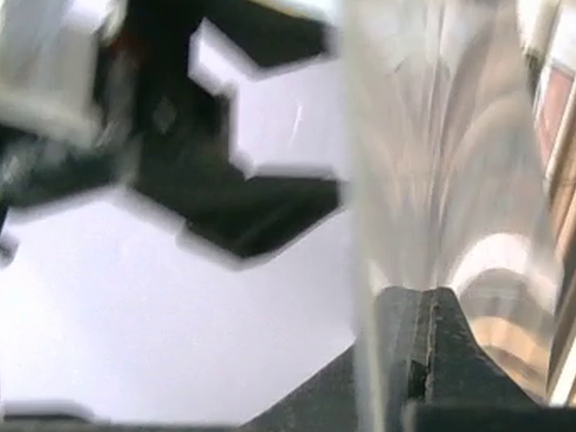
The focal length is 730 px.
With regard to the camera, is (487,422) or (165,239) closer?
(487,422)

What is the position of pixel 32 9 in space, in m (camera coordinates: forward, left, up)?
(0.315, 0.097, 0.081)

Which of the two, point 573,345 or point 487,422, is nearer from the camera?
point 487,422

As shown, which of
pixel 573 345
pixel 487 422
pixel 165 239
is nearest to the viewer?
pixel 487 422

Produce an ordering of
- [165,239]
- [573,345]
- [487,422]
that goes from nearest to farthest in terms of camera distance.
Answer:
[487,422], [573,345], [165,239]

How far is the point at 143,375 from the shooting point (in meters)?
0.98

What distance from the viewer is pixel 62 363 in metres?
0.96

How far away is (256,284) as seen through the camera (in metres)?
0.97

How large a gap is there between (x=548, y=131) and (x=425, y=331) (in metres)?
0.51

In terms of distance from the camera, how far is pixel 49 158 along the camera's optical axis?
38.7 centimetres

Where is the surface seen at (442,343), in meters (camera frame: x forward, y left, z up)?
(0.105, -0.023, -0.019)

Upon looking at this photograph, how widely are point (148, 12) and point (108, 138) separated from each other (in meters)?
0.07

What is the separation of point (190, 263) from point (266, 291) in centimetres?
10.2

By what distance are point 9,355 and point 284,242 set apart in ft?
2.17

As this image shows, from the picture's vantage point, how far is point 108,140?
346 mm

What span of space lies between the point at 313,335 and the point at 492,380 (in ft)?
3.05

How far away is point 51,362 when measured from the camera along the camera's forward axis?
3.152ft

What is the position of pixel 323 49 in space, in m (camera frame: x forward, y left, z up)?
(0.412, -0.021, 0.093)

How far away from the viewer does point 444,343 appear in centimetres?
10.5

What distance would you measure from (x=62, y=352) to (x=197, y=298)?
0.17m

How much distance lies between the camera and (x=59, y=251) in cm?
92.6

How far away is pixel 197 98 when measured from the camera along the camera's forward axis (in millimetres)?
409
